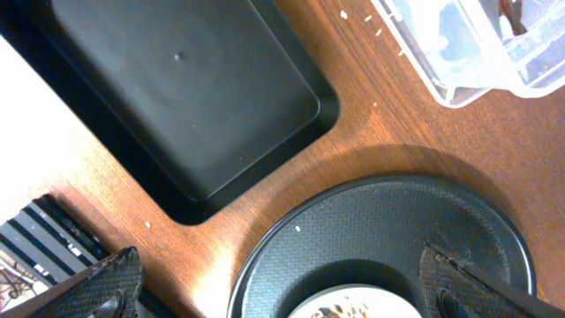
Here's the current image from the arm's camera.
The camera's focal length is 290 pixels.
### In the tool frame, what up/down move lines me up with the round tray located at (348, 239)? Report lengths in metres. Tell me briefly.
The gripper should go 0.153 m down.

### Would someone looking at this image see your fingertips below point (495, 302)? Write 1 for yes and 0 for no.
0.

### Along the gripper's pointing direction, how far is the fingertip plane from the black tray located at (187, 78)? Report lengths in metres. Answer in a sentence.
To be level with the black tray located at (187, 78), the gripper must still advance 0.214 m.

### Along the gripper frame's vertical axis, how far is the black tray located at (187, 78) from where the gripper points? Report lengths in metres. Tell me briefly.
Shift 0.021 m up.

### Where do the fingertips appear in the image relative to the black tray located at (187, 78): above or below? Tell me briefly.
In the image, the fingertips are below the black tray located at (187, 78).

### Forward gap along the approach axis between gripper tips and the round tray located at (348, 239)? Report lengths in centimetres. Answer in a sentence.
The gripper's remaining advance to be level with the round tray located at (348, 239) is 18.2 cm.

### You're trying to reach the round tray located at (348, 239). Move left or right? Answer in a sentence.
To reach the round tray located at (348, 239), the hand has to go right.

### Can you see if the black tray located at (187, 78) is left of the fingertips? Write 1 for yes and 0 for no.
1

